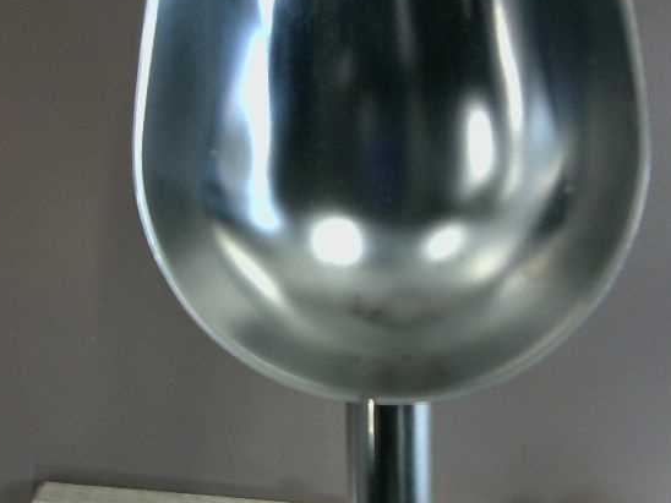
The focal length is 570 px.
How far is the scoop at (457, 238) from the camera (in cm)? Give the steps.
Real size ~ 12.2 cm
Edge pixels: (148, 238), (632, 238)
Apparent size = 632 - 148 = 484 px
Depth = focal length * real size / apparent size = 570 * 12.2 / 484 = 14.4 cm
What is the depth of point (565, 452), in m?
0.416
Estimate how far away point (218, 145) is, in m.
0.155
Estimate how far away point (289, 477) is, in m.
0.397
